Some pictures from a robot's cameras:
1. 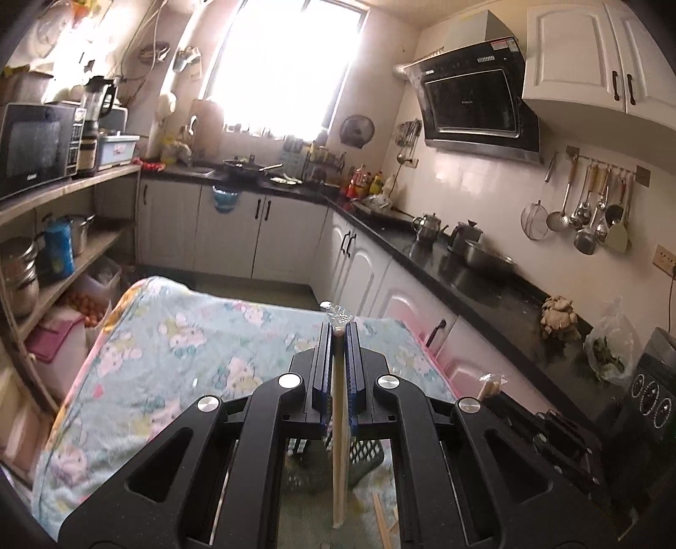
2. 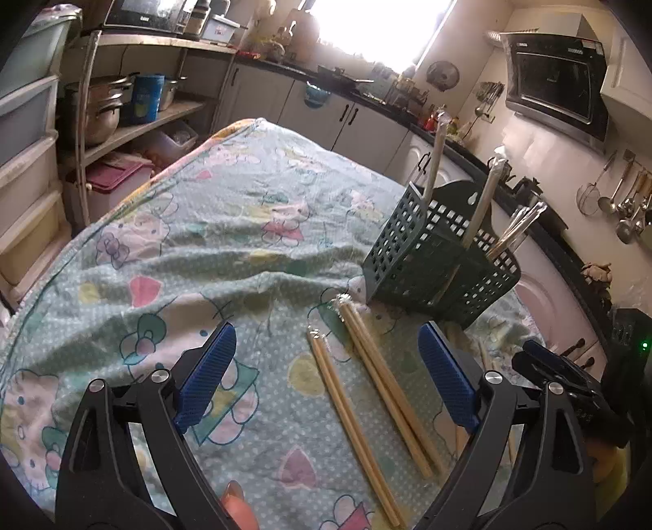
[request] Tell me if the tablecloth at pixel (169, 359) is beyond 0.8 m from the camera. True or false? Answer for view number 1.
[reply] False.
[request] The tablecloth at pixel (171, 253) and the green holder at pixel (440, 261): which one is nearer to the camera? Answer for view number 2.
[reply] The tablecloth.
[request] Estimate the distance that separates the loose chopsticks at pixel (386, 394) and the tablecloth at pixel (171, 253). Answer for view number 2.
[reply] 0.229 m.
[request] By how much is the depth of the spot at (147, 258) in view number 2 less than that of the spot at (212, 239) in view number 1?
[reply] 1.326 m.
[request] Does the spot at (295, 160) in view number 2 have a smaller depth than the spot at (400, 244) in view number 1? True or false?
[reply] True.
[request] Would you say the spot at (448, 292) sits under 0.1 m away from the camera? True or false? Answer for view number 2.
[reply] False.
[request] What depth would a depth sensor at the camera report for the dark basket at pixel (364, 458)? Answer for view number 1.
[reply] 0.249 m.
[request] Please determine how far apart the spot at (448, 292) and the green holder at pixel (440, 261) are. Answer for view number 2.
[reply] 0.057 m.
